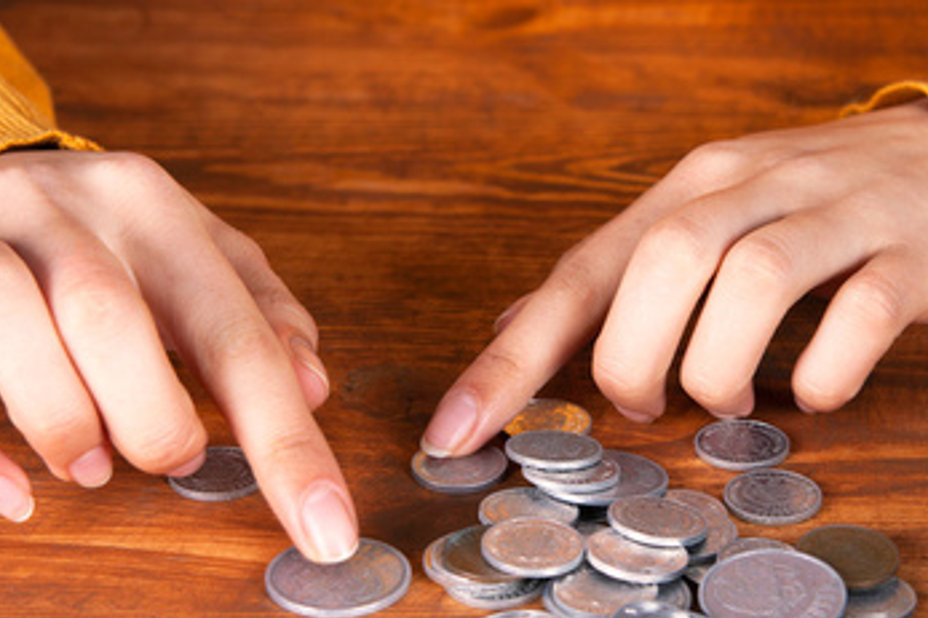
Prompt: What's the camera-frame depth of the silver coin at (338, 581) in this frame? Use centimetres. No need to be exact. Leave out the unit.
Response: 60

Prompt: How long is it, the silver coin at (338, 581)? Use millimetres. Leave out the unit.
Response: 42

